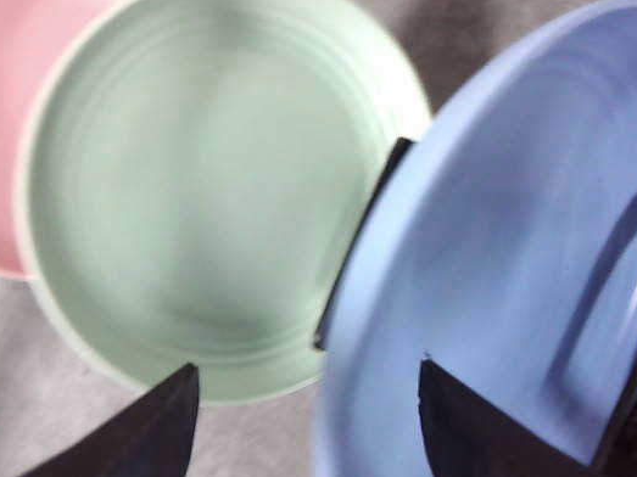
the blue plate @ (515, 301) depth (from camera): 0.205 m.
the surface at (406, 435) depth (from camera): 0.164 m.
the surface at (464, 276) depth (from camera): 0.178 m.
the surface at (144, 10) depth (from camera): 0.231 m.
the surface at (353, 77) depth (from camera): 0.282 m.
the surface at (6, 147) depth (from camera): 0.346 m.
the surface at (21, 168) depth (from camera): 0.217 m.
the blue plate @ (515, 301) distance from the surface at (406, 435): 0.071 m.
